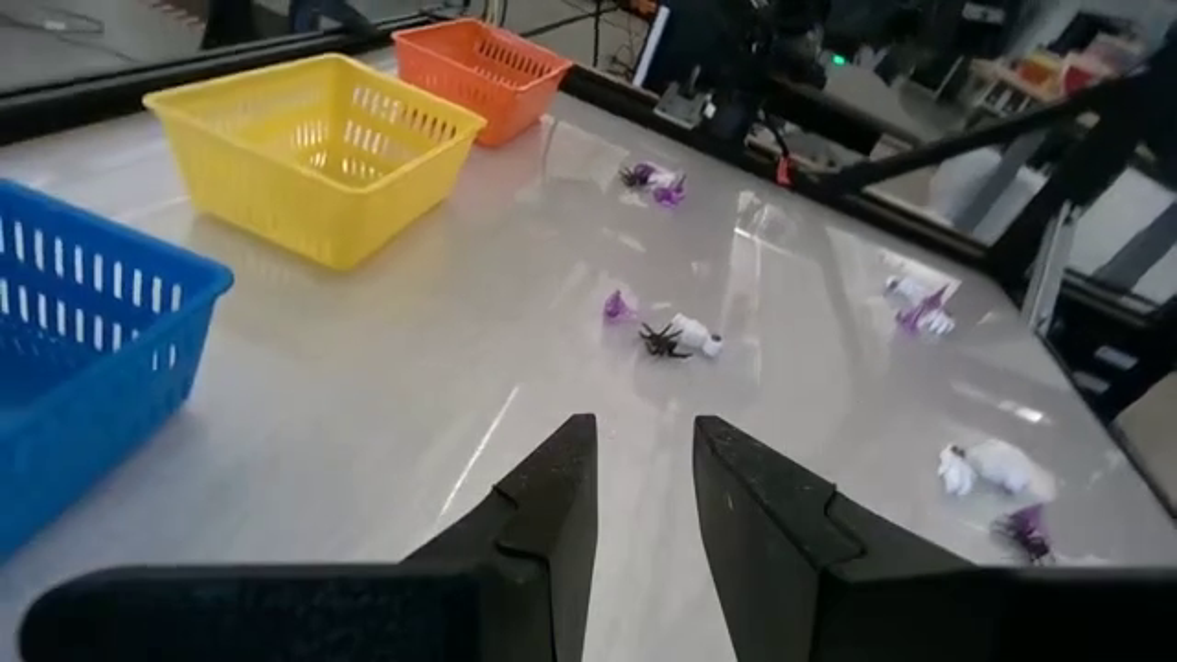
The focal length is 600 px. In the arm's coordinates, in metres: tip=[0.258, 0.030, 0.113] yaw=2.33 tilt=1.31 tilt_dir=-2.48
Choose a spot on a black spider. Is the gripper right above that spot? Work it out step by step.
Black spider: pixel (659, 341)
Going straight down, the gripper lands: below the picture
Error right in the picture ~ 0.069 m
Error up in the picture ~ 0.210 m
Picture right, in the arm's axes = (cos(yaw), sin(yaw)) = (cos(2.33), sin(2.33)) = (-0.688, 0.725)
Picture up, in the arm's axes = (-sin(yaw), cos(yaw)) = (-0.725, -0.688)
Move = error right * picture right + error up * picture up = 0.069 * (-0.688, 0.725) + 0.210 * (-0.725, -0.688) = (-0.200, -0.094) m
Target = tip + move = (0.258, 0.030) + (-0.200, -0.094) = (0.058, -0.064) m
Length of the move = sqrt((-0.200)**2 + (-0.094)**2) = 0.221 m
Lined up (within 0.02 m)? 0.221 >= 0.02, so no
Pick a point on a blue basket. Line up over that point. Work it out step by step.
Blue basket: pixel (107, 293)
Going straight down, the gripper lands: below the picture
Error right in the picture ~ -0.164 m
Error up in the picture ~ 0.102 m
Picture right, in the arm's axes = (cos(yaw), sin(yaw)) = (cos(2.33), sin(2.33)) = (-0.688, 0.725)
Picture up, in the arm's axes = (-sin(yaw), cos(yaw)) = (-0.725, -0.688)
Move = error right * picture right + error up * picture up = -0.164 * (-0.688, 0.725) + 0.102 * (-0.725, -0.688) = (0.039, -0.189) m
Target = tip + move = (0.258, 0.030) + (0.039, -0.189) = (0.297, -0.159) m
Length of the move = sqrt(0.039**2 + (-0.189)**2) = 0.193 m
Already lined up (within 0.02 m)? 0.193 >= 0.02, so no
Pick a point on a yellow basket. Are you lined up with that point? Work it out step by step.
Yellow basket: pixel (320, 149)
Going straight down, the gripper lands: below the picture
Error right in the picture ~ -0.167 m
Error up in the picture ~ 0.317 m
Picture right, in the arm's axes = (cos(yaw), sin(yaw)) = (cos(2.33), sin(2.33)) = (-0.688, 0.725)
Picture up, in the arm's axes = (-sin(yaw), cos(yaw)) = (-0.725, -0.688)
Move = error right * picture right + error up * picture up = -0.167 * (-0.688, 0.725) + 0.317 * (-0.725, -0.688) = (-0.115, -0.339) m
Target = tip + move = (0.258, 0.030) + (-0.115, -0.339) = (0.143, -0.309) m
Length of the move = sqrt((-0.115)**2 + (-0.339)**2) = 0.358 m
Lined up (within 0.02 m)? 0.358 >= 0.02, so no
